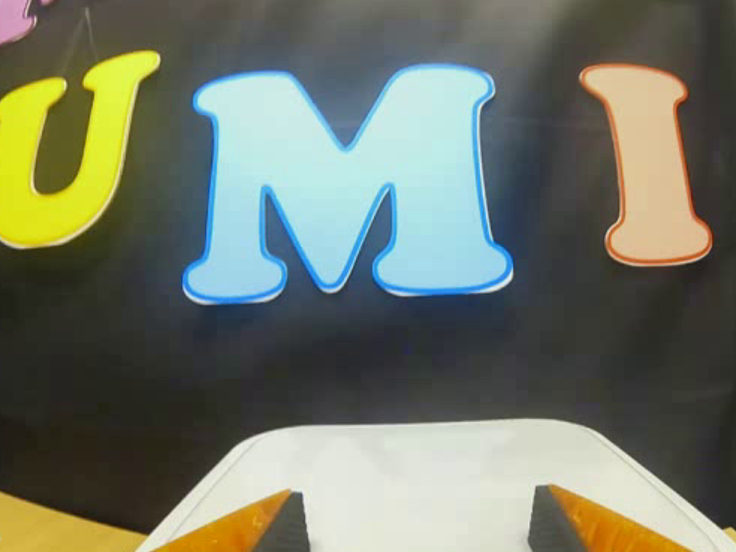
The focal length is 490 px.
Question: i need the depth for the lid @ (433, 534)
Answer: around 14.8 cm

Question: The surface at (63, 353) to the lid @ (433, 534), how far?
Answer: around 54.7 cm

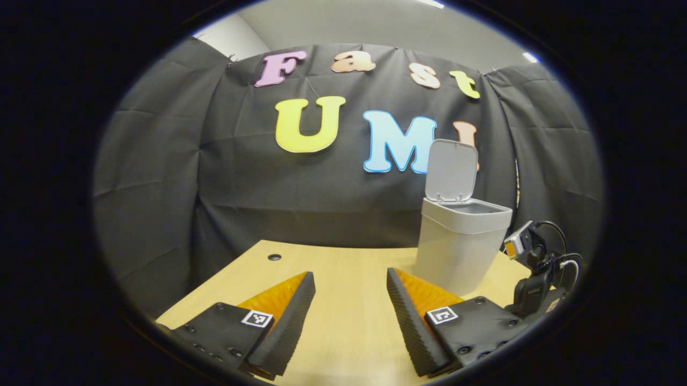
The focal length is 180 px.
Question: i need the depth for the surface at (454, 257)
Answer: around 32.1 cm

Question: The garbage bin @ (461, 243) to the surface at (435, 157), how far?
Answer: around 29.5 cm

